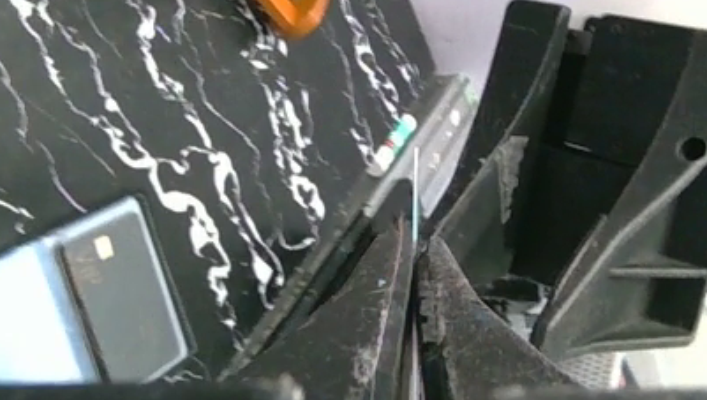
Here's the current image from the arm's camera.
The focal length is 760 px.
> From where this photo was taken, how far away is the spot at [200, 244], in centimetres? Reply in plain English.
Seen from the camera, the spot at [200, 244] lies at a depth of 48.3 centimetres.
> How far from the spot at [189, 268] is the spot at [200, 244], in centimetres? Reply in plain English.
A string stretched from the spot at [200, 244] to the spot at [189, 268] would measure 1.7 centimetres.
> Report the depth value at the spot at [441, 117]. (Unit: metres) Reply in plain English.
Measured from the camera, the spot at [441, 117] is 0.780 metres away.
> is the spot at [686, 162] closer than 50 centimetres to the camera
yes
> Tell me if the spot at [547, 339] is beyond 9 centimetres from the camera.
yes
